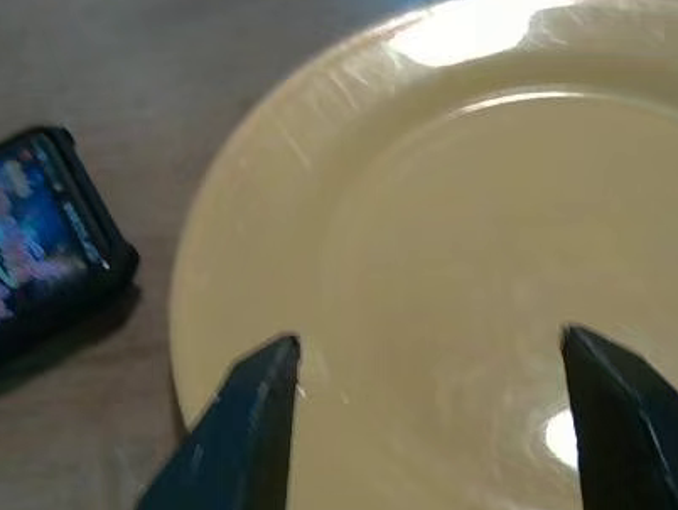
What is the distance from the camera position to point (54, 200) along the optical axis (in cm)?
19.8

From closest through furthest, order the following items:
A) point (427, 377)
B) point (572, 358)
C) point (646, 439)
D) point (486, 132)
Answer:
point (646, 439)
point (572, 358)
point (427, 377)
point (486, 132)

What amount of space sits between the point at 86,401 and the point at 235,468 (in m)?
0.116

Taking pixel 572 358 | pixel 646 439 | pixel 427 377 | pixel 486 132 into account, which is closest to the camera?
pixel 646 439

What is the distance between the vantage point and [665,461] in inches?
2.84

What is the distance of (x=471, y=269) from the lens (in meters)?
0.183

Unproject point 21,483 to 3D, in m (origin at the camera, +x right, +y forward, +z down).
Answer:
(-0.075, 0.168, 0.054)

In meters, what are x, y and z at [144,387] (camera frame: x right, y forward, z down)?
(-0.049, 0.178, 0.034)

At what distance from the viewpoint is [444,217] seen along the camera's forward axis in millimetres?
194

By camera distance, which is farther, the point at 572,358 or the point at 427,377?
the point at 427,377

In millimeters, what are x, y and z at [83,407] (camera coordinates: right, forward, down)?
(-63, 177, 38)

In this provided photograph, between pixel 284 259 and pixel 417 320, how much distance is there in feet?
0.124

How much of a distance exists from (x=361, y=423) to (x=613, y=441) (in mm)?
79

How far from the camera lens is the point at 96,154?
228 millimetres

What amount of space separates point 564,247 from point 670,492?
120mm

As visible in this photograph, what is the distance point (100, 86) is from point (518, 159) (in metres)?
0.144

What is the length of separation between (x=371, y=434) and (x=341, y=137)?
0.089 meters

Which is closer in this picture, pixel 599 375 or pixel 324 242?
pixel 599 375

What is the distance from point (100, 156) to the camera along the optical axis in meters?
0.227

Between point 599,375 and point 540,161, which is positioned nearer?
point 599,375

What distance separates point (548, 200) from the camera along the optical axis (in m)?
0.194

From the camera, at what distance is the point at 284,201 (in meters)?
0.191

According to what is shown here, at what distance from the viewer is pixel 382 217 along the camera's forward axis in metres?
0.196
